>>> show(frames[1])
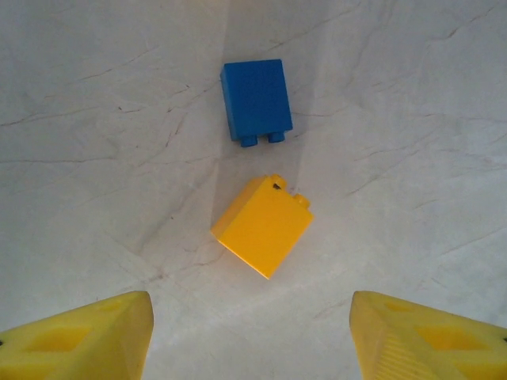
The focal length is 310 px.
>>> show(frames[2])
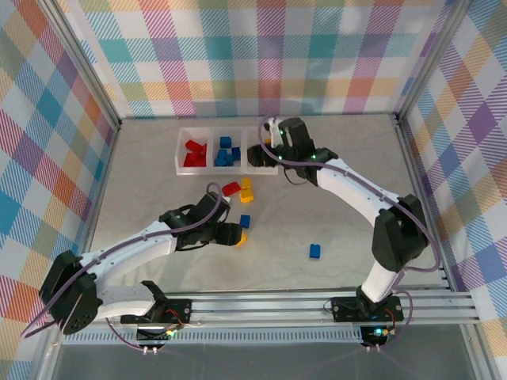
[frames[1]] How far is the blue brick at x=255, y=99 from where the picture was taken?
0.162 meters from the camera.
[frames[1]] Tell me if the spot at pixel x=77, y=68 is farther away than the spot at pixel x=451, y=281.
no
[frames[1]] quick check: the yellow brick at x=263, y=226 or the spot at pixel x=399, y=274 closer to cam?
Closer: the yellow brick at x=263, y=226
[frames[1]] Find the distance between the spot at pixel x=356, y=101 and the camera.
The spot at pixel x=356, y=101 sits about 0.194 meters away.
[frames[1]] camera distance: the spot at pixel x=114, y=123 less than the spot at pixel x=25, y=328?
no
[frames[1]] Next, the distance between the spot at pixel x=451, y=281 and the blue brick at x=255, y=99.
They're about 0.184 meters apart.
